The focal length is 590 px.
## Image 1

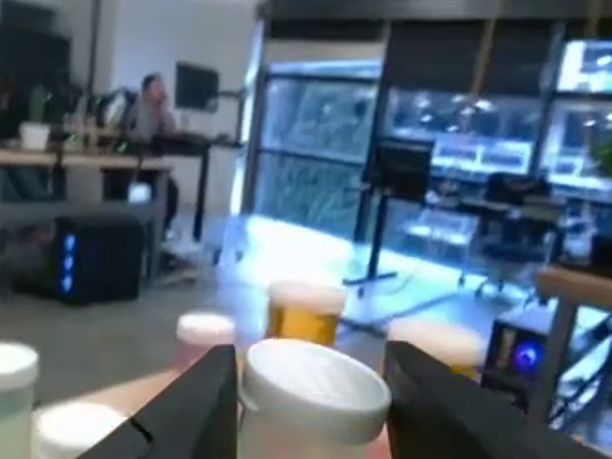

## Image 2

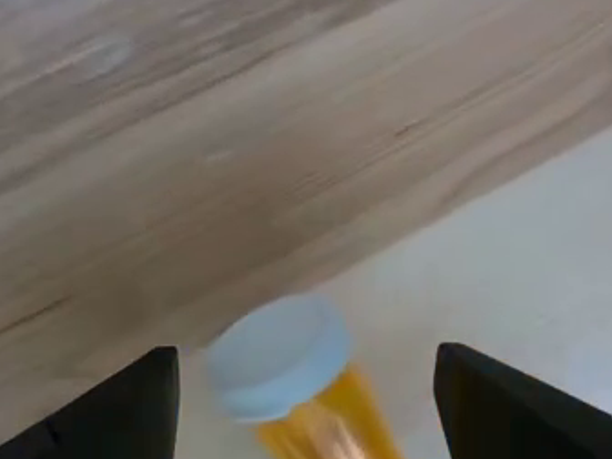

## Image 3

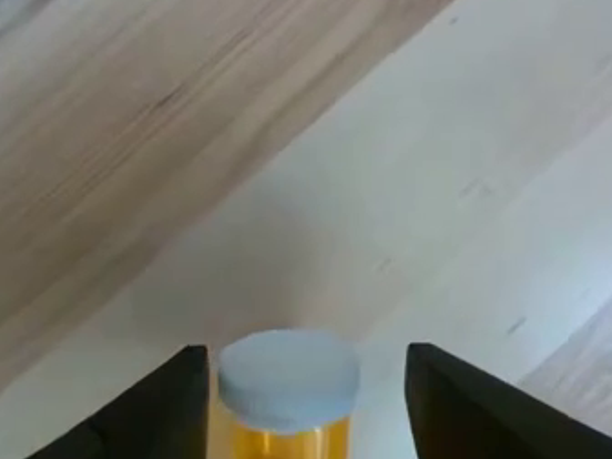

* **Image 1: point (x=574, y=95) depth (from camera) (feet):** 14
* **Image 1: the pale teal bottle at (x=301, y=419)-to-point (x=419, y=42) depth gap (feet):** 15
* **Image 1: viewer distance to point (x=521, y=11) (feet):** 14
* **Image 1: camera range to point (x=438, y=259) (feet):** 14
